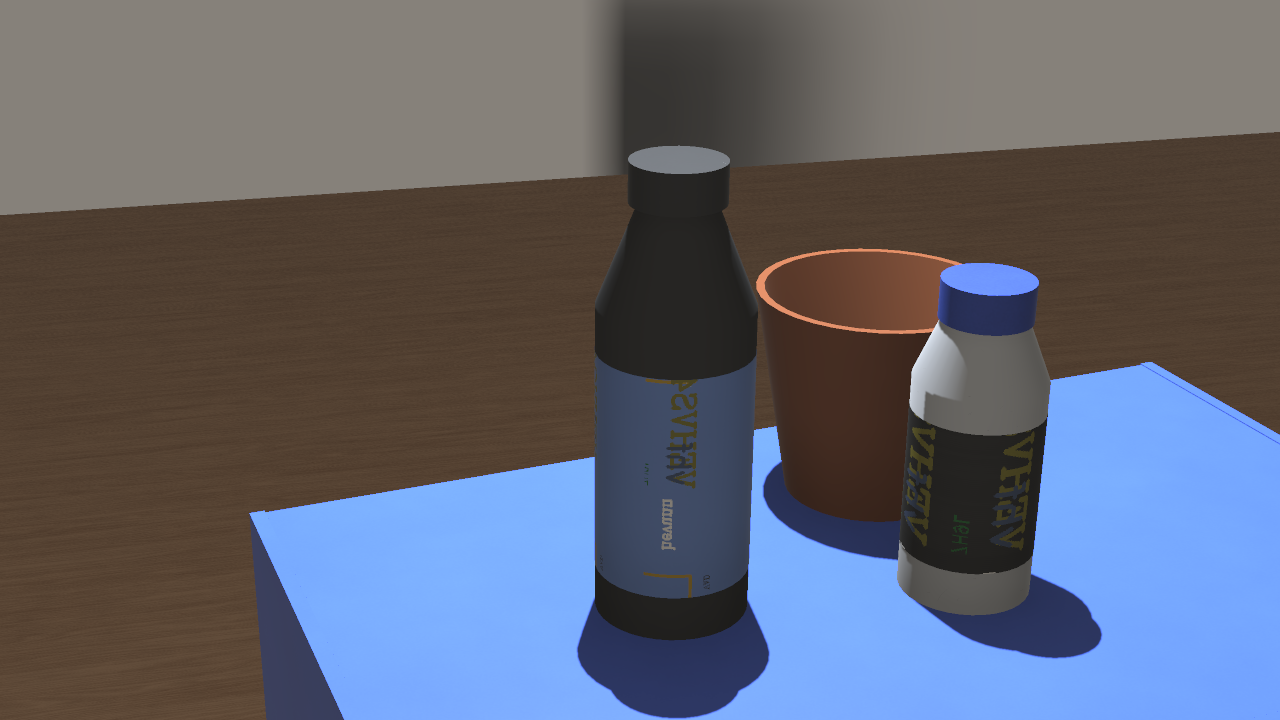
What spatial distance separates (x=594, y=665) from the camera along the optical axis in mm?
545

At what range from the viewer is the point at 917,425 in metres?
0.564

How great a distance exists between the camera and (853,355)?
0.599 metres

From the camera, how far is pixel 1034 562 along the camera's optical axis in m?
0.607

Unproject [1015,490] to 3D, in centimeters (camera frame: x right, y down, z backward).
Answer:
(11.7, 4.1, -56.0)

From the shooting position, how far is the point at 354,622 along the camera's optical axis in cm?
56.7

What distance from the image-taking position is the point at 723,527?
54.9 cm

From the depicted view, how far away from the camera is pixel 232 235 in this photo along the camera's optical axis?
5.046m

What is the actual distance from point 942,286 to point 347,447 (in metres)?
3.291

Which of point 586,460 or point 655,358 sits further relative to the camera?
point 586,460

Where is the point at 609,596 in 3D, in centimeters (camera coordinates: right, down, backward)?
(-1.0, 7.4, -56.4)

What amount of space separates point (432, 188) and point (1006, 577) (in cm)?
500.2

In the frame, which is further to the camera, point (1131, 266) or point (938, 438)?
point (1131, 266)

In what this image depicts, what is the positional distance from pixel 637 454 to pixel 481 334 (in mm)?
3846

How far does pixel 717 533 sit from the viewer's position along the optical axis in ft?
1.800

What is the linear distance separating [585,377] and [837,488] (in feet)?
11.470

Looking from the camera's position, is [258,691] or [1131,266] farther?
[1131,266]
